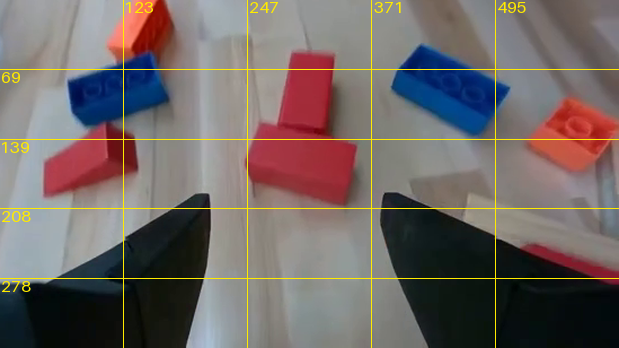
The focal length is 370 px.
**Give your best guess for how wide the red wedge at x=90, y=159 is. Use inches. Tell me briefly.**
About 1.2in across.

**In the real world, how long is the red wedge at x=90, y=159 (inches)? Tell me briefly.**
2.6in or so.

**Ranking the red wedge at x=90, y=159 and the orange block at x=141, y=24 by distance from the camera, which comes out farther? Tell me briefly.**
It would be the orange block.

